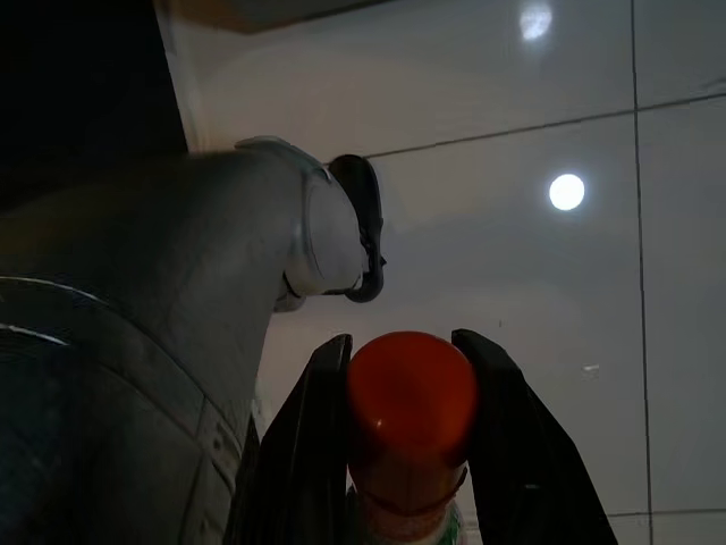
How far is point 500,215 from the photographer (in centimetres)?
58.5

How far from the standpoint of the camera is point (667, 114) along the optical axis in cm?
54.2

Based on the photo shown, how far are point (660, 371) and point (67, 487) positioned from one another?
0.687 metres

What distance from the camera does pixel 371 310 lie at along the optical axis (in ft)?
2.027

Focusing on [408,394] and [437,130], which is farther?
[437,130]

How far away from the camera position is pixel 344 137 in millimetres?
591

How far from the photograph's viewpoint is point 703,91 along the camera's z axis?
1.753 ft

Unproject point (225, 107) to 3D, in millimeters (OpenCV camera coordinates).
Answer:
(-180, -208, 597)

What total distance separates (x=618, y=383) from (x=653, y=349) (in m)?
0.063

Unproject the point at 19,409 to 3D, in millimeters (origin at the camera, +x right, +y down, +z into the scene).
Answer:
(-69, 28, 92)

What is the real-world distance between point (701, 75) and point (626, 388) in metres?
0.394

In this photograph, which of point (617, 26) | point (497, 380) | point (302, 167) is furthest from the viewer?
point (617, 26)

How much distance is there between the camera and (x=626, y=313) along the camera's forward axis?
592mm

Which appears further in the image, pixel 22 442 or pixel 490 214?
pixel 490 214

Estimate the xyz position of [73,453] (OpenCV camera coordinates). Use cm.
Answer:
(-6.0, 3.8, 9.4)

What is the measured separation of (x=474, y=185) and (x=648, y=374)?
1.112ft

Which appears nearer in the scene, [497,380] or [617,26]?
[497,380]

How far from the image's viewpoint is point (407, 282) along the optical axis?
2.002ft

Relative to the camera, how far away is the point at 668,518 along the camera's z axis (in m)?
0.629

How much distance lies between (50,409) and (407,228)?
526 mm

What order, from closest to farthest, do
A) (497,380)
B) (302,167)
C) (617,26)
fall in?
1. (497,380)
2. (302,167)
3. (617,26)

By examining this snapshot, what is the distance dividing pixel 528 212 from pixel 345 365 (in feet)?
1.786

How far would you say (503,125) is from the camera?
566mm
